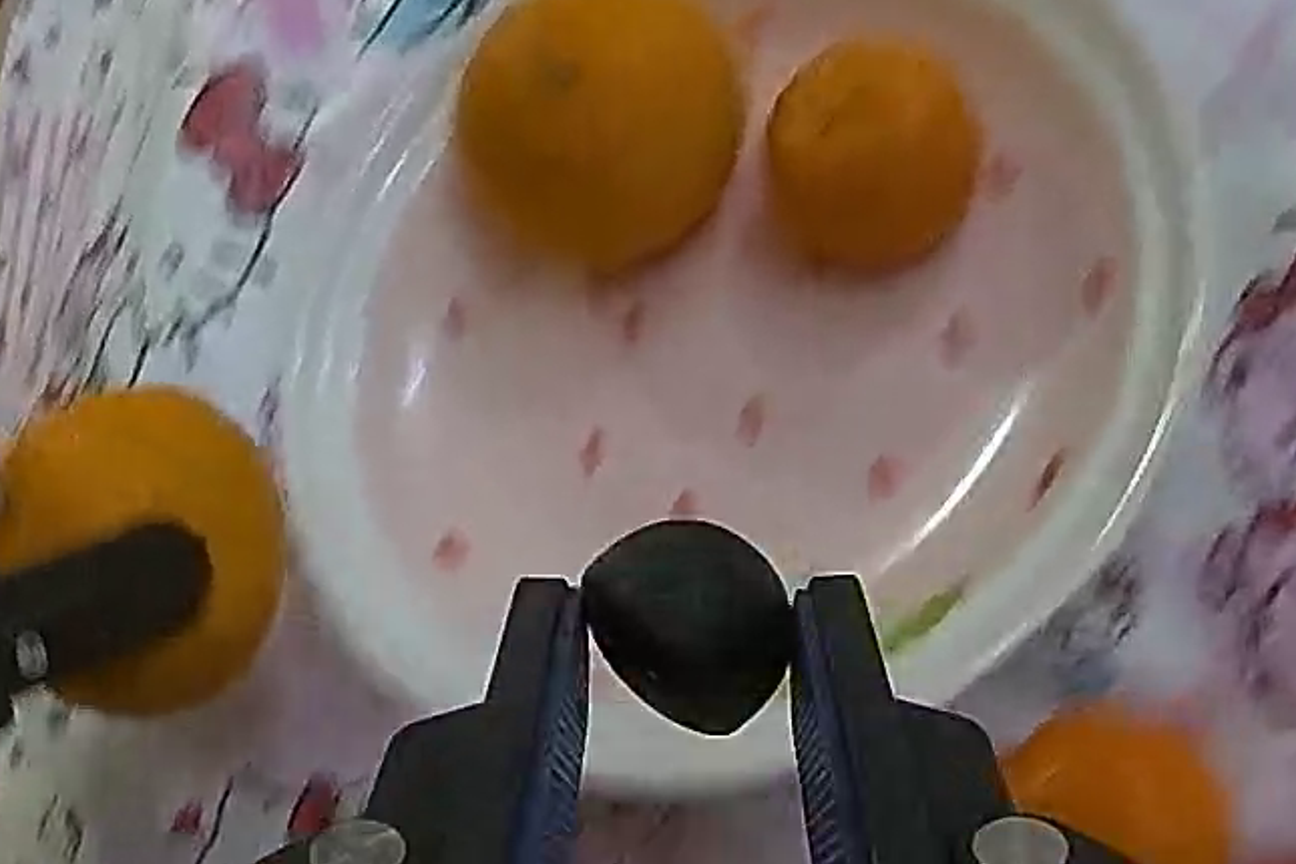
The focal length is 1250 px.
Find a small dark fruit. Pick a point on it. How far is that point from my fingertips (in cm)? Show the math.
Where the fingertips would meet: at (698, 649), depth: about 12.9 cm
Small dark fruit: at (688, 599), depth: about 11.8 cm
Ahead = object depth - fingertip depth = 11.8 - 12.9 = -1.1 cm
Right of the fingertips: about -0.1 cm
Down from the fingertips: about -0.8 cm
Total distance = sqrt(ahead^2 + right^2 + down^2) = sqrt((-1.1)^2 + (-0.1)^2 + (-0.8)^2) = 1.4 cm
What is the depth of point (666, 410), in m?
0.258
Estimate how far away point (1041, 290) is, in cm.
23.0
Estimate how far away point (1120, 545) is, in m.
0.202
